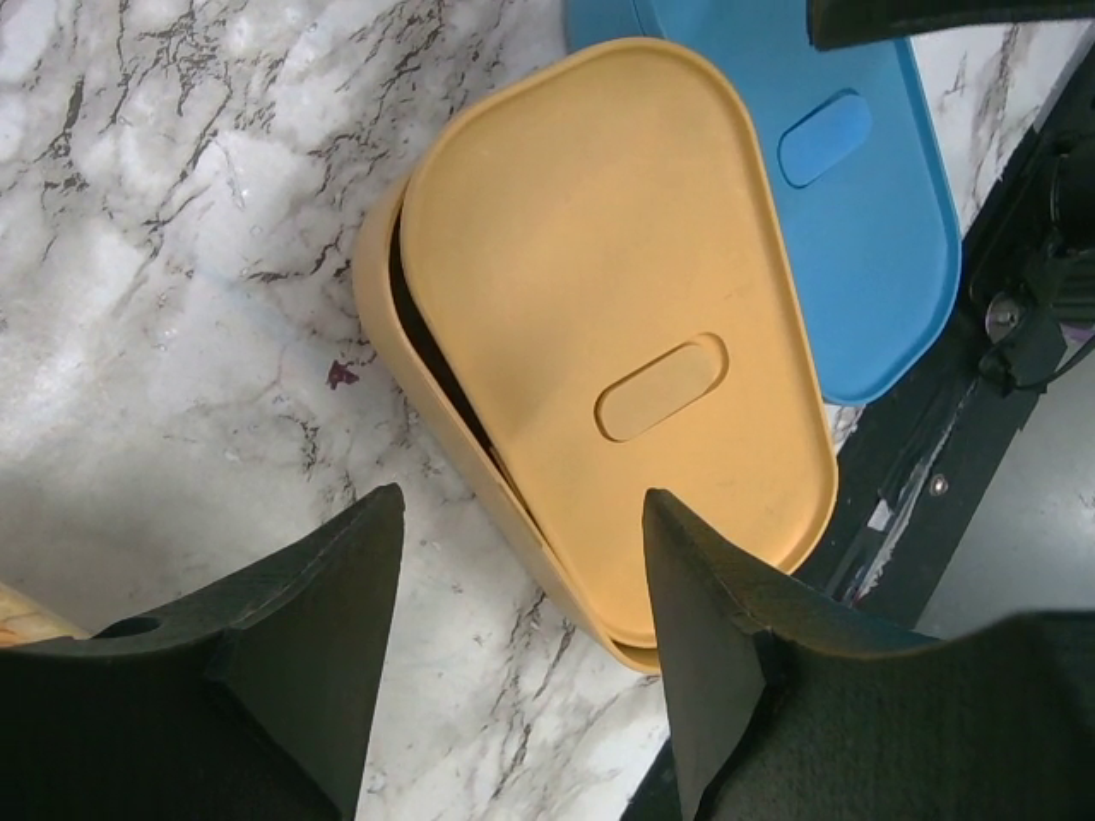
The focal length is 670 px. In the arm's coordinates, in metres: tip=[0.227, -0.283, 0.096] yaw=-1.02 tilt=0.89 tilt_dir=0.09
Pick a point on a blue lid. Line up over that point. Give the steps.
Blue lid: at (858, 180)
Spot straight below the gripper: (413, 454)
Error right in the image ≈ 0.148 m
Error up in the image ≈ 0.093 m
Image right, in the arm's axes = (cos(yaw), sin(yaw)) = (cos(-1.02), sin(-1.02)) = (0.523, -0.852)
Image up, in the arm's axes = (-sin(yaw), cos(yaw)) = (0.852, 0.523)
Move = error right × image right + error up × image up = 0.148 × (0.523, -0.852) + 0.093 × (0.852, 0.523) = (0.157, -0.077) m
Goal = tip + move = (0.227, -0.283) + (0.157, -0.077) = (0.384, -0.360) m
Length of the move = √(0.157² + (-0.077)²) = 0.175 m
Lined up already (within 0.02 m)? 0.175 ≥ 0.02, so no
